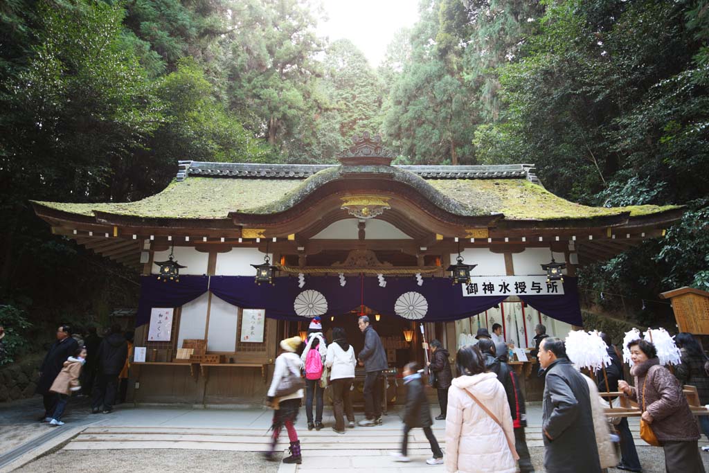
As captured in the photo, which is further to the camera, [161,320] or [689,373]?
[161,320]

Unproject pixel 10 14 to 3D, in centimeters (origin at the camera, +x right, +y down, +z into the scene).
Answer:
(-993, -639, 1091)

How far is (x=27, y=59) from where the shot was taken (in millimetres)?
11352

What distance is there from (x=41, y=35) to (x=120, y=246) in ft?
26.0

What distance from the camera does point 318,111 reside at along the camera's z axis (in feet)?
93.6

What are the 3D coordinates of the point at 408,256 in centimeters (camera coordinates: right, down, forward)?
(156, 57, 1084)

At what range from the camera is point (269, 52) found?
2711 cm

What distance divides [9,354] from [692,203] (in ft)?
54.9

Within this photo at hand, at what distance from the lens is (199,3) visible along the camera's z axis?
22.7 metres

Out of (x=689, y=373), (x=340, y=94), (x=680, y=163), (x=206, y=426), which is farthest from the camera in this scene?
(x=340, y=94)

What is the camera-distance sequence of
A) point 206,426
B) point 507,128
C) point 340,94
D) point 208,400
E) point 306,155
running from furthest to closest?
point 340,94 > point 306,155 > point 507,128 > point 208,400 > point 206,426

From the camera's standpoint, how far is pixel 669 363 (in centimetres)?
537

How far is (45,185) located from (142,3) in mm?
11335

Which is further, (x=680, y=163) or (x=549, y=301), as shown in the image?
(x=680, y=163)

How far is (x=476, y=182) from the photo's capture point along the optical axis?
36.3ft

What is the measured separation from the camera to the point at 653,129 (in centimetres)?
1155

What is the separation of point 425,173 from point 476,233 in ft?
13.8

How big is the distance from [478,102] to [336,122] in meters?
10.7

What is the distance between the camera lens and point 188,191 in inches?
393

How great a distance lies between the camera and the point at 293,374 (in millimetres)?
4723

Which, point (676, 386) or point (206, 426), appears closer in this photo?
point (676, 386)

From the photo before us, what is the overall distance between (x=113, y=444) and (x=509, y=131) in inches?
691

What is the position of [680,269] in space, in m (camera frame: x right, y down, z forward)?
(8.75, 0.89, 10.17)
